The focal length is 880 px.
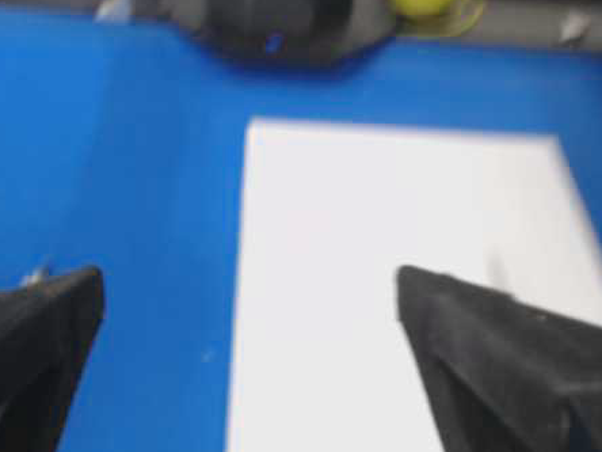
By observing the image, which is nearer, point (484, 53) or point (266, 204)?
point (266, 204)

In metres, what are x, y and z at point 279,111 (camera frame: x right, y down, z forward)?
(-0.016, -0.085, 0.660)

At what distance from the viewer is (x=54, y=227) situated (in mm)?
545

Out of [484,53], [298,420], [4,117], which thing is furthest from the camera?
[484,53]

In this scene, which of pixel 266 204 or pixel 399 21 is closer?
pixel 266 204

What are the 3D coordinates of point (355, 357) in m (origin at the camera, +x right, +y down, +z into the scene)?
(0.030, 0.071, 0.478)

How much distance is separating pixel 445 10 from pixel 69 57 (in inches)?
13.22

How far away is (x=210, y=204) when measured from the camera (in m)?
0.57

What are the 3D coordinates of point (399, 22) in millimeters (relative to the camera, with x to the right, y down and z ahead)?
(86, -178, 782)

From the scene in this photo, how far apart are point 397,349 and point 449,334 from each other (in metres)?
0.36

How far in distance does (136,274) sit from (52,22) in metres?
0.33

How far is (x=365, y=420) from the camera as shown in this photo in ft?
1.46

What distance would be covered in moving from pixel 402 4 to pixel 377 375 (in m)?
0.42

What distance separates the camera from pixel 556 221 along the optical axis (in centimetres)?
57.4

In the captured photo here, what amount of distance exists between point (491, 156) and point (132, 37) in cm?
31.7

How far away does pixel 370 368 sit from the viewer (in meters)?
0.47

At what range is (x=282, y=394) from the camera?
1.494ft

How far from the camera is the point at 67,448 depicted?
16.58 inches

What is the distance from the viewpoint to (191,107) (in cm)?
65.9

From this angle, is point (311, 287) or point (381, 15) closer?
point (311, 287)

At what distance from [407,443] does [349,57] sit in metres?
0.38

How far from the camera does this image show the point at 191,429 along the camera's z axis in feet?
1.43

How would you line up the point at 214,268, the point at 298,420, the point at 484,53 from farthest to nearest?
the point at 484,53, the point at 214,268, the point at 298,420
